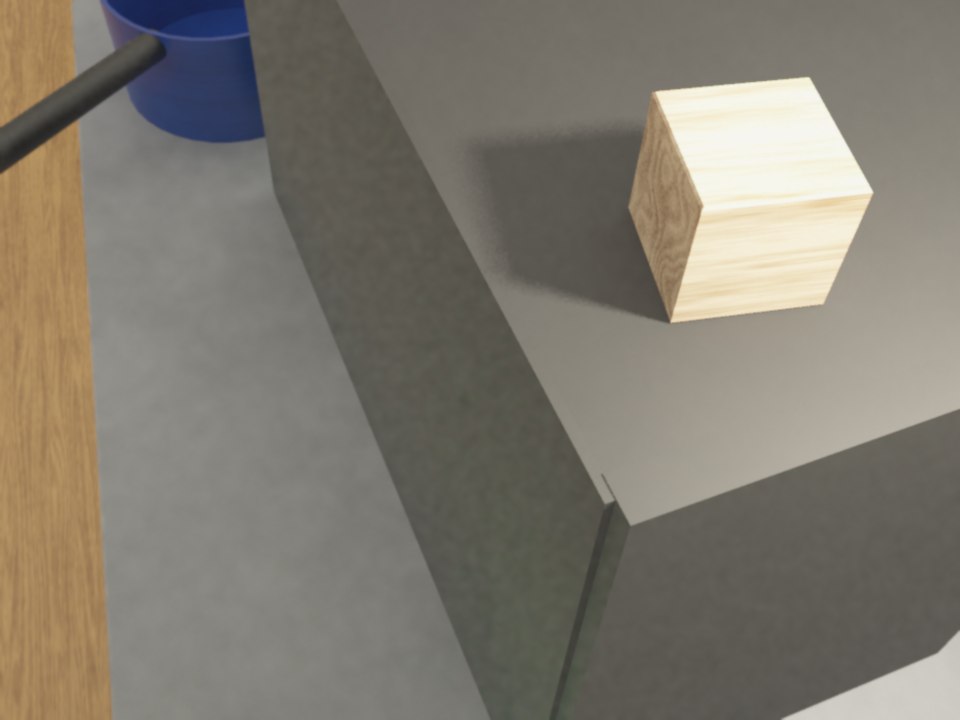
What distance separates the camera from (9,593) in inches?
60.11

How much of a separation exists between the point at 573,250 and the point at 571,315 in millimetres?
28

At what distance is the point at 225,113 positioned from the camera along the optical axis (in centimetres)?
81.1

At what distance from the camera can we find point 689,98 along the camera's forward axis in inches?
13.22

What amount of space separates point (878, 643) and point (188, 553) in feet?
1.224

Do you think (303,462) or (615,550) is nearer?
(615,550)

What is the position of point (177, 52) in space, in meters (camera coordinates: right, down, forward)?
(-0.210, -0.214, 0.767)

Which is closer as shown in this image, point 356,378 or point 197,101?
point 356,378

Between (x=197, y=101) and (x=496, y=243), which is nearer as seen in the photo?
(x=496, y=243)

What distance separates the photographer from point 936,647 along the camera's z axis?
59.7cm

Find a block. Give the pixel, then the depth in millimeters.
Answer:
(744, 198), 311 millimeters

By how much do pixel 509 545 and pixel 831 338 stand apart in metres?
0.151

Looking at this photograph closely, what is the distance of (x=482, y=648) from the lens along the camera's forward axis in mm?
543

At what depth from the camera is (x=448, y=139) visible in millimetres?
396

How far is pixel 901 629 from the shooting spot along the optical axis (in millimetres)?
531

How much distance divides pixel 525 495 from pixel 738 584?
0.260 feet

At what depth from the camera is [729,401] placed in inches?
13.04

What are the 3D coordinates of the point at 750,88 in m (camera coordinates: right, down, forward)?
(0.083, -0.084, 0.340)
